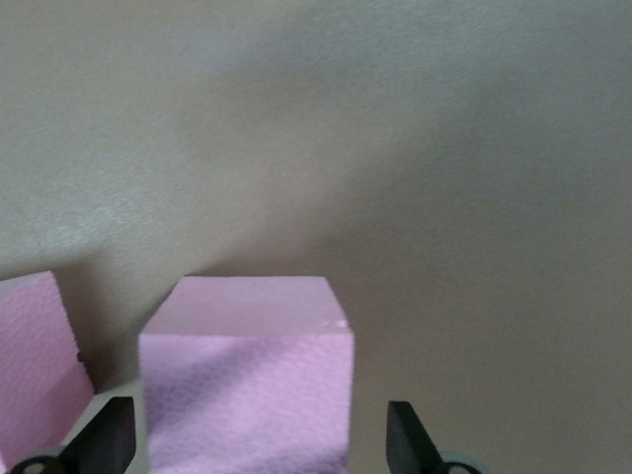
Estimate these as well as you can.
### How far is the pale pink block seen at (10, 383) from where the fingertips are? A rough figure will do. Reply in plain English.
From the fingertips, the distance to the pale pink block seen at (10, 383) comes to 0.09 meters.

